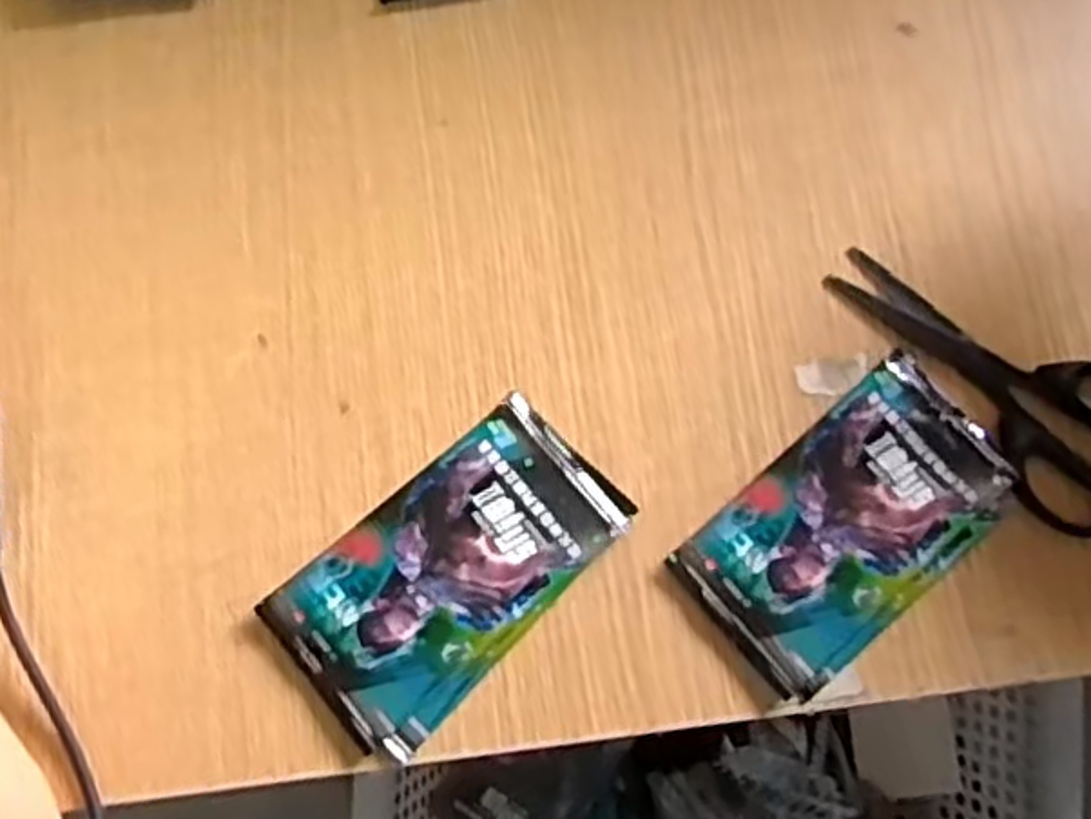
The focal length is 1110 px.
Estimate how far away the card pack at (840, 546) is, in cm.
45.3
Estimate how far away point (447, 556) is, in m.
0.441
